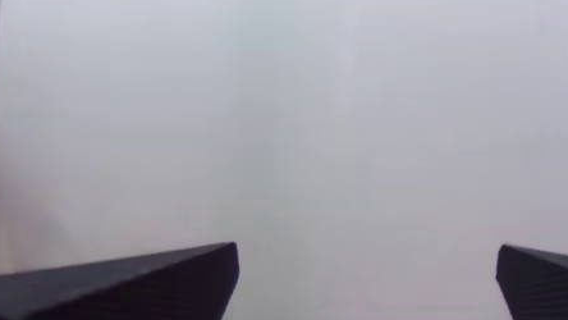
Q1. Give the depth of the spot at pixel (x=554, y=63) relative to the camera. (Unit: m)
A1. 0.489 m

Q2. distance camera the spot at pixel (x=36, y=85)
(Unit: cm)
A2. 64.3 cm

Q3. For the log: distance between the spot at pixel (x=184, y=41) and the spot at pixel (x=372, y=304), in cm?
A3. 44.2 cm

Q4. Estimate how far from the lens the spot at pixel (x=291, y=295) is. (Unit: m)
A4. 0.597 m

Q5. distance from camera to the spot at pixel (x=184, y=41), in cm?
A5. 58.3 cm

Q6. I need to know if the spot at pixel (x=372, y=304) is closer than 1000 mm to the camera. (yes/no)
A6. yes

